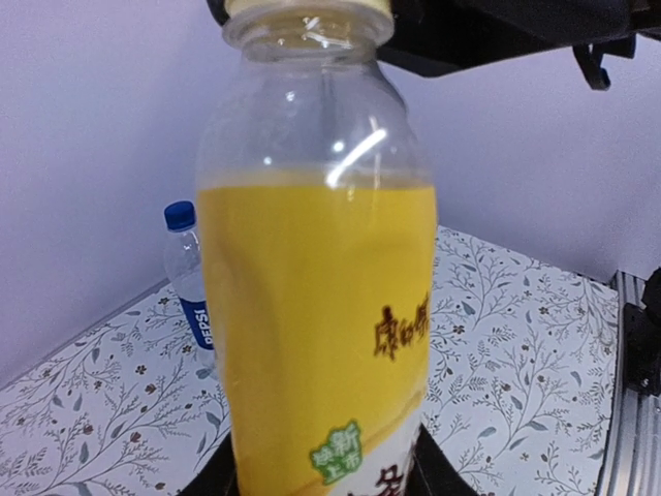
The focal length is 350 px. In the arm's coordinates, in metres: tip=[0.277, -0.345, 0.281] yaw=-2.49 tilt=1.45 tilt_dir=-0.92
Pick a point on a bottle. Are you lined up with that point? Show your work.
Bottle: at (317, 198)
Where the gripper would land if lowered vertically: (328, 422)
Gap right in the picture ≈ 0.000 m
Gap up in the picture ≈ -0.013 m (measured in the arm's xy plane; from this camera angle, the point appears above the landing spot)
Picture right, in the arm's axes = (cos(yaw), sin(yaw)) = (cos(-2.49), sin(-2.49)) = (-0.795, -0.606)
Picture up, in the arm's axes = (-sin(yaw), cos(yaw)) = (0.606, -0.795)
Move = gap right × picture right + gap up × picture up = 0.000 × (-0.795, -0.606) + (-0.013) × (0.606, -0.795) = (-0.008, 0.010) m
Goal = tip + move = (0.277, -0.345) + (-0.008, 0.010) = (0.269, -0.335) m
Distance to move = √((-0.008)² + 0.010²) = 0.013 m
Lined up (within 0.02 m)? 0.013 < 0.02, so yes
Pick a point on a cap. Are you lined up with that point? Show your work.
Cap: at (180, 214)
Where the gripper would land if lowered vertically: (328, 422)
Gap right in the picture ≈ -0.138 m
Gap up in the picture ≈ 0.222 m
Picture right, in the arm's axes = (cos(yaw), sin(yaw)) = (cos(-2.49), sin(-2.49)) = (-0.795, -0.606)
Picture up, in the arm's axes = (-sin(yaw), cos(yaw)) = (0.606, -0.795)
Move = gap right × picture right + gap up × picture up = -0.138 × (-0.795, -0.606) + 0.222 × (0.606, -0.795) = (0.244, -0.093) m
Goal = tip + move = (0.277, -0.345) + (0.244, -0.093) = (0.521, -0.438) m
Distance to move = √(0.244² + (-0.093)²) = 0.261 m
Lined up (within 0.02 m)? 0.261 ≥ 0.02, so no
